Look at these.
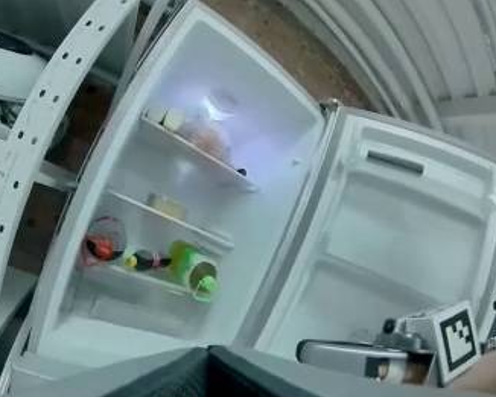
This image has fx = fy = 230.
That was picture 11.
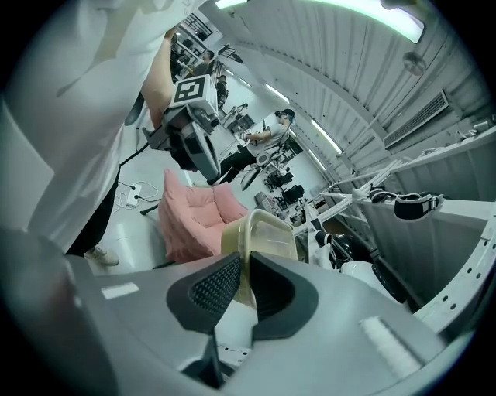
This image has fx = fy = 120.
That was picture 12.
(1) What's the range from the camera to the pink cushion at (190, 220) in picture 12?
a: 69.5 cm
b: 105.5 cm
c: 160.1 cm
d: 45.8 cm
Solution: d
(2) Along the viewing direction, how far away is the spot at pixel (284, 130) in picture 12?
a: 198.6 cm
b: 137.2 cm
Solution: b
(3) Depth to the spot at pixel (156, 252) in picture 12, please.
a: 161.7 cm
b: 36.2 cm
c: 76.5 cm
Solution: c
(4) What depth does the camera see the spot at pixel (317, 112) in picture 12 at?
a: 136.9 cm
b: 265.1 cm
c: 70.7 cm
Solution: b
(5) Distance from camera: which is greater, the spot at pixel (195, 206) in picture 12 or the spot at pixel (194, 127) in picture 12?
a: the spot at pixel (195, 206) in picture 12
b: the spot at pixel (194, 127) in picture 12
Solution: a
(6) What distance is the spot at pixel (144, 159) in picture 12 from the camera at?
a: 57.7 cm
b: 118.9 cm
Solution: b
